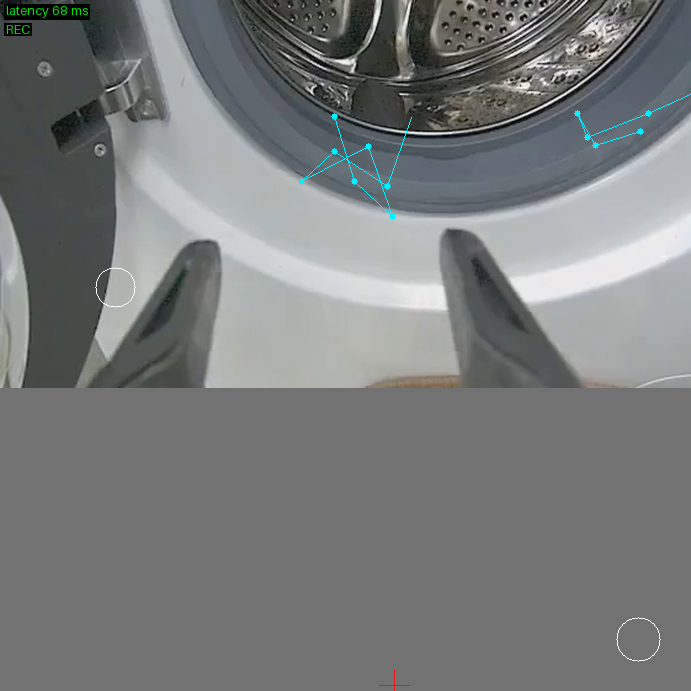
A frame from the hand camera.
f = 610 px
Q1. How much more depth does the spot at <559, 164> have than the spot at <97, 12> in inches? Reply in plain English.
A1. The spot at <559, 164> is more remote from the camera than the spot at <97, 12> by 2.3 inches.

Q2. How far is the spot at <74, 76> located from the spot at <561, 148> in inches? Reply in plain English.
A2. Taking depth into account, the spot at <74, 76> and the spot at <561, 148> are 12.0 inches apart.

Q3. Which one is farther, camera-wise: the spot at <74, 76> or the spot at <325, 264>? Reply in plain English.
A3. Comparing the spot at <74, 76> with the spot at <325, 264>, the object at greater depth is the spot at <325, 264>.

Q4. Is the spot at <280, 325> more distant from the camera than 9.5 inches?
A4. yes

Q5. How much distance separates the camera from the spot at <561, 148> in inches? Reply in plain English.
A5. Relative to the camera, the spot at <561, 148> sits at a depth of 16.2 inches.

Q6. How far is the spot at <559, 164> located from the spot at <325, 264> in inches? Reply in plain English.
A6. The distance from the spot at <559, 164> to the spot at <325, 264> is 7.2 inches.

